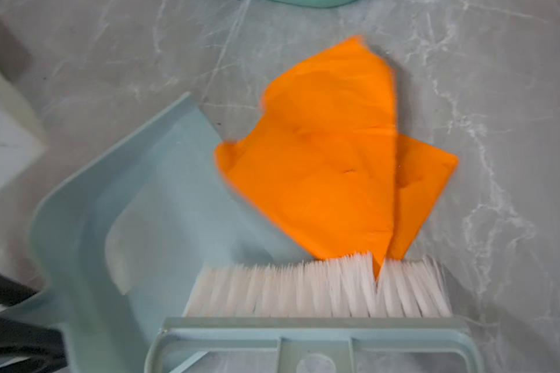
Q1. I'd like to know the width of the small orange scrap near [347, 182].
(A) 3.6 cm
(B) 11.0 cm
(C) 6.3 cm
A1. B

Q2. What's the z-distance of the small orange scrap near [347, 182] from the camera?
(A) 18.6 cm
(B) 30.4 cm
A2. A

